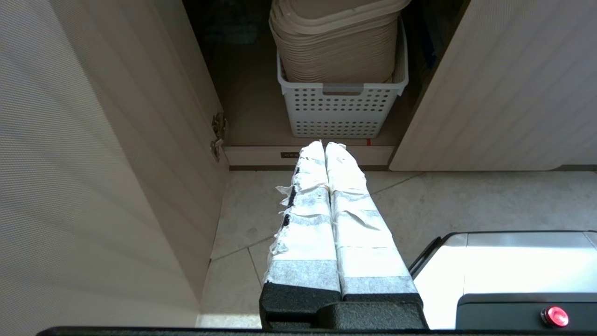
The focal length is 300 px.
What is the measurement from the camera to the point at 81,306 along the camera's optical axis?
0.294 meters

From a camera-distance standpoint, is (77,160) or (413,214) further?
(413,214)

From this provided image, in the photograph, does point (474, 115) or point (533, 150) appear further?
point (533, 150)

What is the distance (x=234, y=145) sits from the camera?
2.339 feet

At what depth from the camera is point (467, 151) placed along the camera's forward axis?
2.177 feet

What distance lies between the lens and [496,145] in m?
0.638

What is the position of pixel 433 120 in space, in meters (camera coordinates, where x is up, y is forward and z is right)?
(0.096, 0.565, 0.252)

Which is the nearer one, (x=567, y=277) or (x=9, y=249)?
(x=9, y=249)

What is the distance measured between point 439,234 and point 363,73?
16.25 inches

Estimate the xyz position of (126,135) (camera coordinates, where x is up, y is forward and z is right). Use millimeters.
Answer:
(41, 342, -196)

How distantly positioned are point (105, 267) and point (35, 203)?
0.118 meters

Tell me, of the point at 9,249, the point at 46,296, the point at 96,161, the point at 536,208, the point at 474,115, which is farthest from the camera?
the point at 536,208

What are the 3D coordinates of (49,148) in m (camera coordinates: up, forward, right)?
(0.019, 0.245, -0.204)

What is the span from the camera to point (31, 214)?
0.767 feet

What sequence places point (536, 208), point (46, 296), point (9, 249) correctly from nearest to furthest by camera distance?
1. point (9, 249)
2. point (46, 296)
3. point (536, 208)

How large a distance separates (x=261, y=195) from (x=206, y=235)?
190mm

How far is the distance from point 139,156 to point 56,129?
0.121 m

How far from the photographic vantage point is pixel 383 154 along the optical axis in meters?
0.718

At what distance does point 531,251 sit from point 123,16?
606 millimetres

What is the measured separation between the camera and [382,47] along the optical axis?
56.7 centimetres

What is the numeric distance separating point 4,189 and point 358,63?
1.773 ft

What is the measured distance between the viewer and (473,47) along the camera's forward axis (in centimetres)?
41.4

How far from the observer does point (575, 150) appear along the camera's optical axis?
644mm
